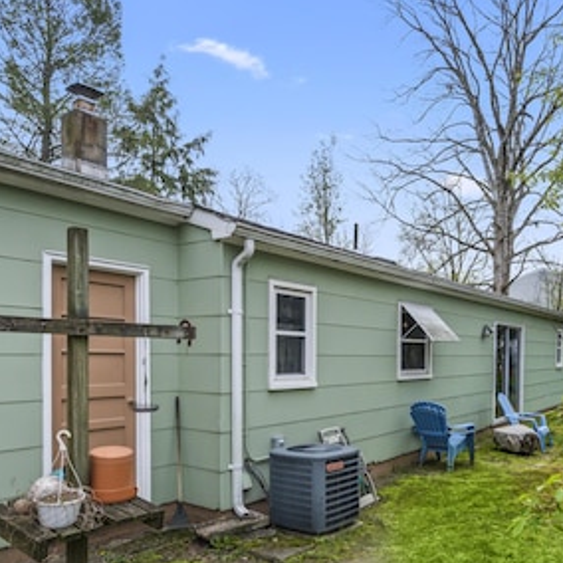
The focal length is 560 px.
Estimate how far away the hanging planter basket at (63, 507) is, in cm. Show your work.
Edges: (33, 500), (85, 500)
Real size ~ 29.8 cm
Apparent size = 85 - 33 = 52 px
Distance from the camera = focal length * real size / apparent size = 560 * 29.8 / 52 = 320.9 cm
